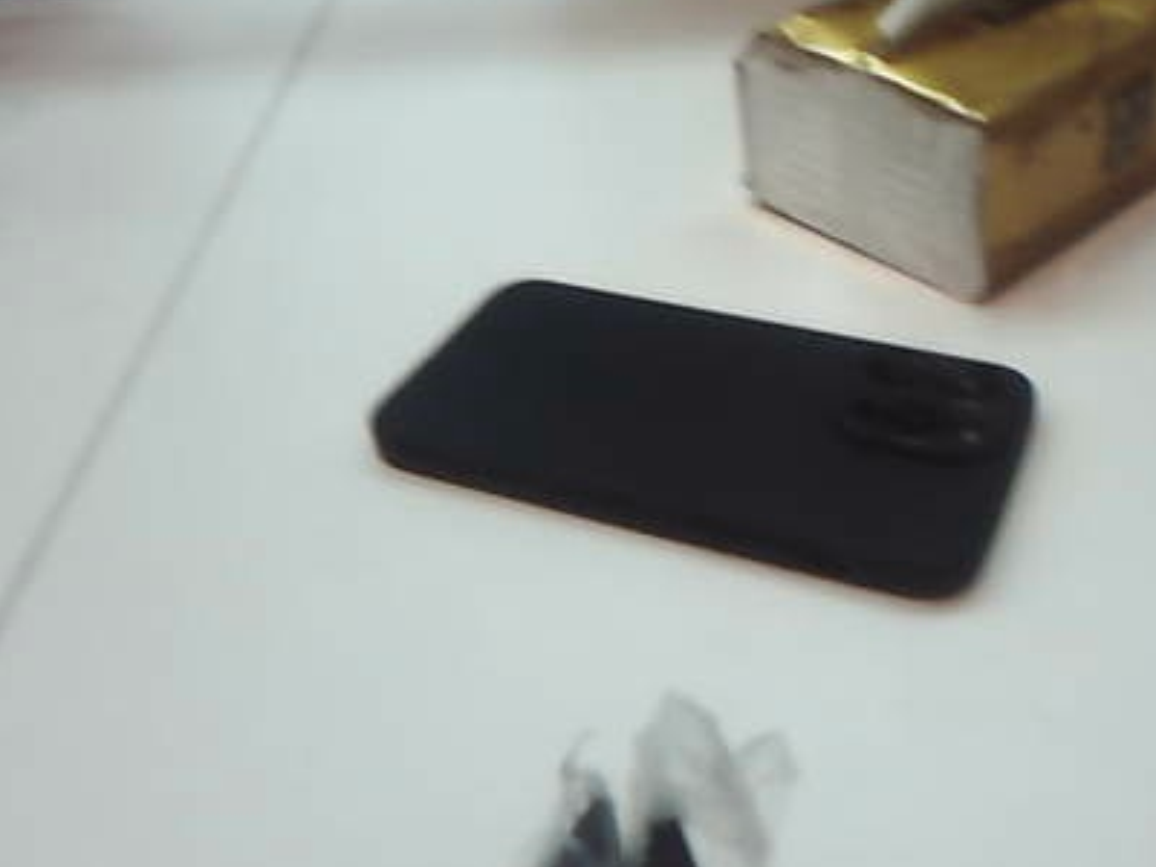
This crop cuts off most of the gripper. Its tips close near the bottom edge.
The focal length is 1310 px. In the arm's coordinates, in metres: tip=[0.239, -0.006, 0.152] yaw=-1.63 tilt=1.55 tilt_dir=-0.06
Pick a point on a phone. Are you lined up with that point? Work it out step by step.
Phone: at (816, 452)
Going straight down, the gripper lands: below the picture
Offset right in the picture ≈ 0.012 m
Offset up in the picture ≈ 0.197 m
Picture right, in the arm's axes = (cos(yaw), sin(yaw)) = (cos(-1.63), sin(-1.63)) = (-0.059, -0.998)
Picture up, in the arm's axes = (-sin(yaw), cos(yaw)) = (0.998, -0.059)
Move = offset right × picture right + offset up × picture up = 0.012 × (-0.059, -0.998) + 0.197 × (0.998, -0.059) = (0.196, -0.024) m
Goal = tip + move = (0.239, -0.006) + (0.196, -0.024) = (0.435, -0.030) m
Length of the move = √(0.196² + (-0.024)²) = 0.197 m
Lined up (within 0.02 m)? 0.197 ≥ 0.02, so no
